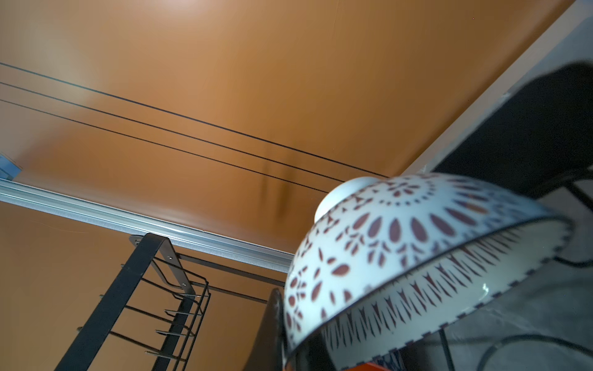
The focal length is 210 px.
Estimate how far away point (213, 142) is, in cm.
31.4
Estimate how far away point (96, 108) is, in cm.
30.5
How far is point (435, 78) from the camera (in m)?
0.194
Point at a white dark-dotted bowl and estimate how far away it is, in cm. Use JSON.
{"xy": [427, 244], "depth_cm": 5.1}
